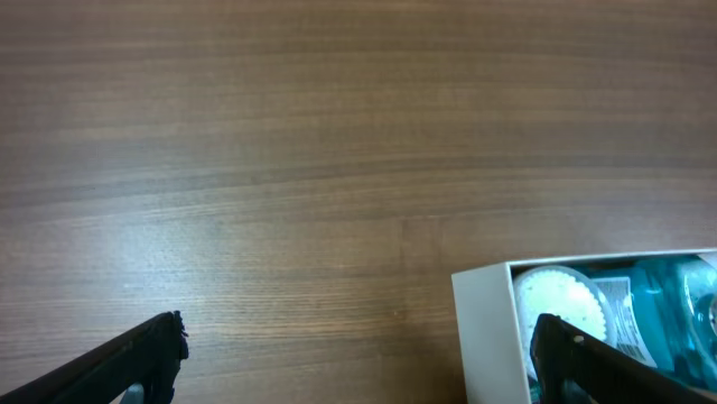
Operator: quick q: the surface at column 644, row 194 under 30 cm from the cam?
Robot: nope
Operator: Which lies at the greater depth: the surface at column 222, row 378 or the surface at column 495, row 348?
Robot: the surface at column 222, row 378
Operator: What distance is the surface at column 294, row 70 from the camera at?
Robot: 37 cm
Operator: what's the real distance the surface at column 257, row 180 to the surface at column 222, row 378
Robot: 17 cm
Operator: Distance of the surface at column 457, row 236 from camera < 66 cm?
Robot: yep
Operator: What's the distance from my viewpoint to the surface at column 415, row 148?
Robot: 36 cm
